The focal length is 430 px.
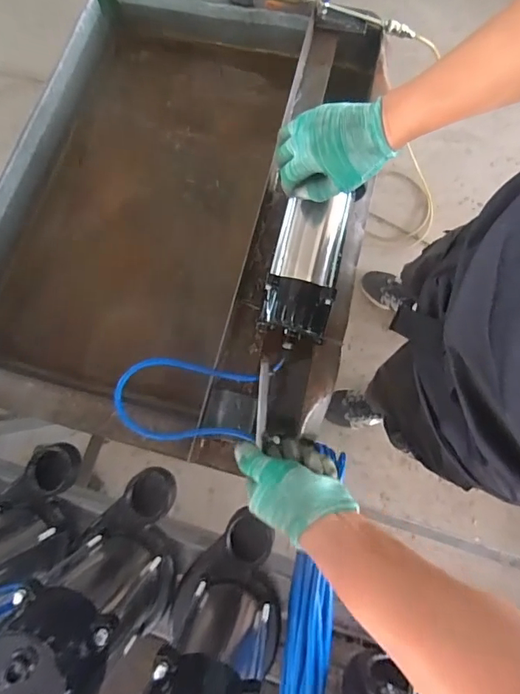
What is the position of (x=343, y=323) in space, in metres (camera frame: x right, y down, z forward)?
(0.117, -0.045, 0.602)

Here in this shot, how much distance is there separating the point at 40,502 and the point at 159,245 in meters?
0.431

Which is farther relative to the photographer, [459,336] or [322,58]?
[322,58]

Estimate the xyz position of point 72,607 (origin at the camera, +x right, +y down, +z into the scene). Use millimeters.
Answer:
(-149, 192, 422)

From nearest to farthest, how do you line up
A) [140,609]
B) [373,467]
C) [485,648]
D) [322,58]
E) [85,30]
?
[485,648] < [140,609] < [322,58] < [85,30] < [373,467]

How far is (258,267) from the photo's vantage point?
0.598 metres

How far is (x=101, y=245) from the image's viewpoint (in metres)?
0.783

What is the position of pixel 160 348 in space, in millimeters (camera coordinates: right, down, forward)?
(-185, -18, 844)

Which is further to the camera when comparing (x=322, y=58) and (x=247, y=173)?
(x=247, y=173)

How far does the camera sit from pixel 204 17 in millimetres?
694

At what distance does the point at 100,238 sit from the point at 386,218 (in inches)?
37.31

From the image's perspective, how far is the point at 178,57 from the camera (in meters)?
0.791

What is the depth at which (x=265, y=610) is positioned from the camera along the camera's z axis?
0.534 m

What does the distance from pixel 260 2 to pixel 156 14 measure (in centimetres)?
22.2

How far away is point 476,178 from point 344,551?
1367mm

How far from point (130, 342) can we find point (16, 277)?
0.734 ft

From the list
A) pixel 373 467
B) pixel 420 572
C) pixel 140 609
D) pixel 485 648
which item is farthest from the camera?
pixel 373 467

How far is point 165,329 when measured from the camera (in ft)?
2.769

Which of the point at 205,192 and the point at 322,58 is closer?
the point at 322,58

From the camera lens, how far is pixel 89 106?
2.423ft

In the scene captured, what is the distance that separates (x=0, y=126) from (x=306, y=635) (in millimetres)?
1819

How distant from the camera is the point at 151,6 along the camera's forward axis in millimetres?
695

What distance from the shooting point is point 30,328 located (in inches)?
31.06
